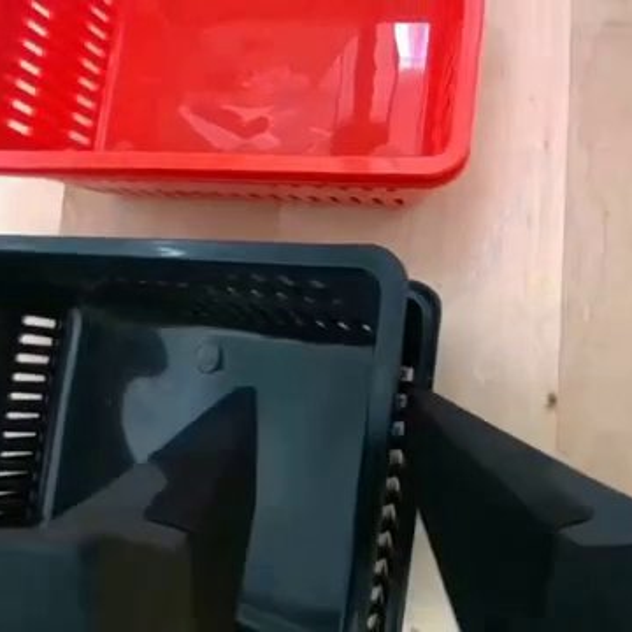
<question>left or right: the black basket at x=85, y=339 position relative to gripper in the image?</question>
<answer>Left</answer>
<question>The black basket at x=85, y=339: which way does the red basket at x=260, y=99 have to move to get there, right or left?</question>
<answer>Left</answer>
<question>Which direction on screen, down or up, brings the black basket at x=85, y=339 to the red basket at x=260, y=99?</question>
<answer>Up</answer>
